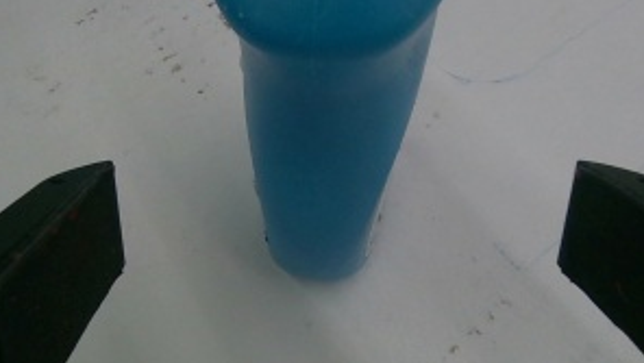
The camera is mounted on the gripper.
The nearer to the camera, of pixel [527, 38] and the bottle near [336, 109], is the bottle near [336, 109].
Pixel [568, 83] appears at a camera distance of 25.3 cm.
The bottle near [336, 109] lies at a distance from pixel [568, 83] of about 20.3 cm.
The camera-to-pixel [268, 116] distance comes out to 10.6 cm.
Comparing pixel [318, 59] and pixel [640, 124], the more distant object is pixel [640, 124].
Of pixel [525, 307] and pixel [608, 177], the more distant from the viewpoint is pixel [525, 307].
